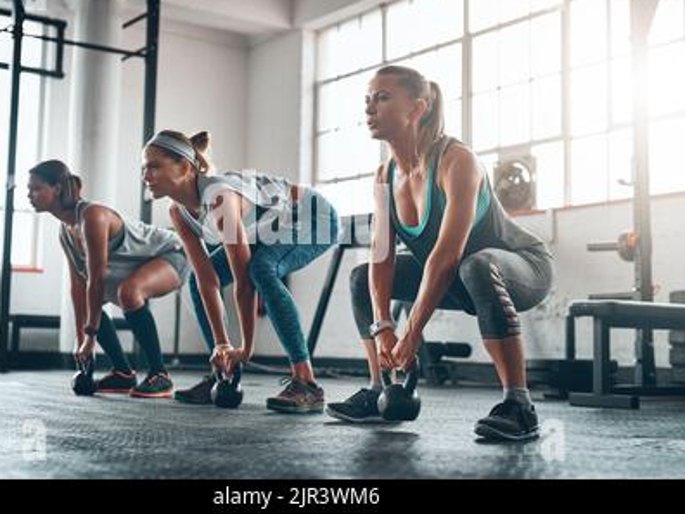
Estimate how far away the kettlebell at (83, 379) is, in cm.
369.5
